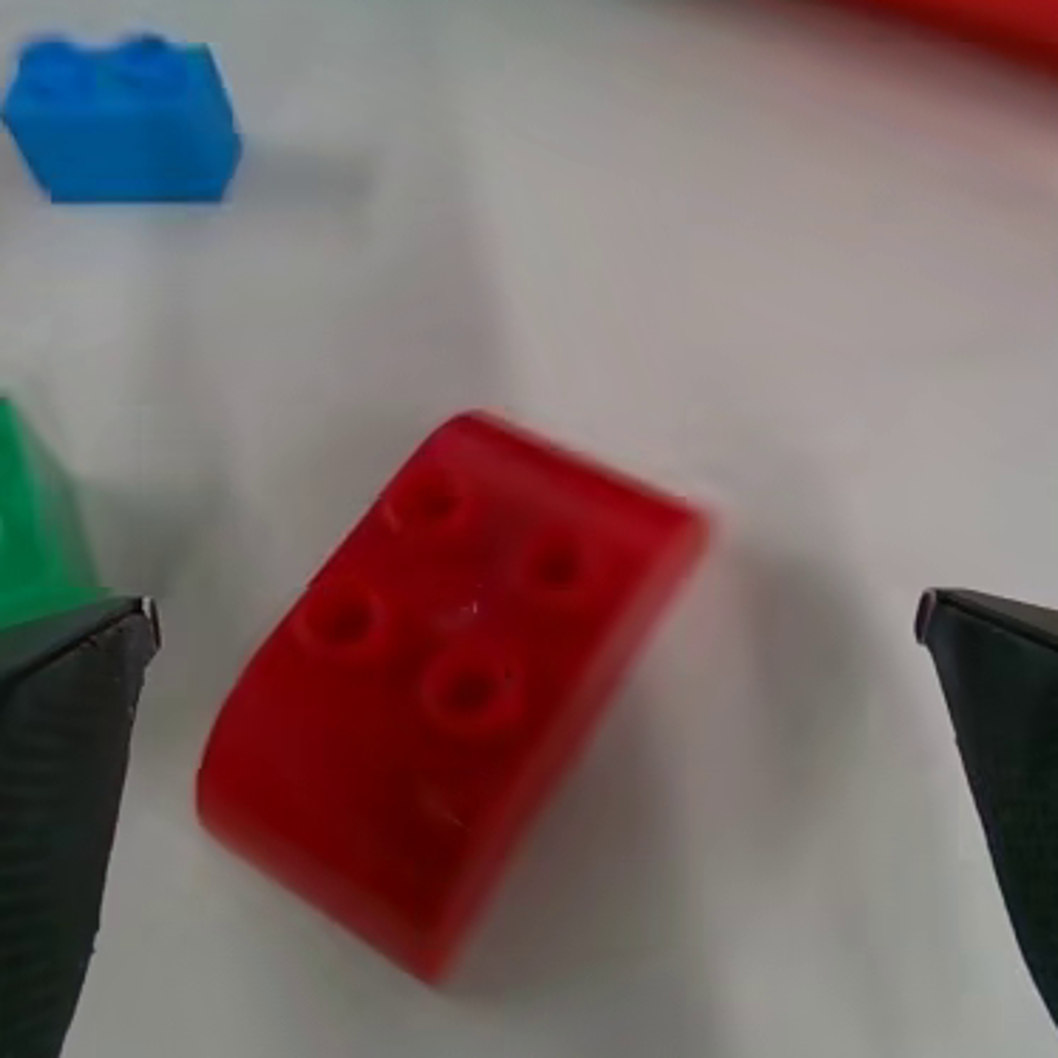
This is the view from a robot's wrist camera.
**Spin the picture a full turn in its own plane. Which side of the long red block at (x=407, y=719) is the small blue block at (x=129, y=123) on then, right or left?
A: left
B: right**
A: left

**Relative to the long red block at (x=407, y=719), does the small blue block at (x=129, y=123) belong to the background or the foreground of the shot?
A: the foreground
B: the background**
B: the background

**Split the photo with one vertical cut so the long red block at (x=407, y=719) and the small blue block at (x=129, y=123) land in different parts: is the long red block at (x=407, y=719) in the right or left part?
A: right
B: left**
A: right

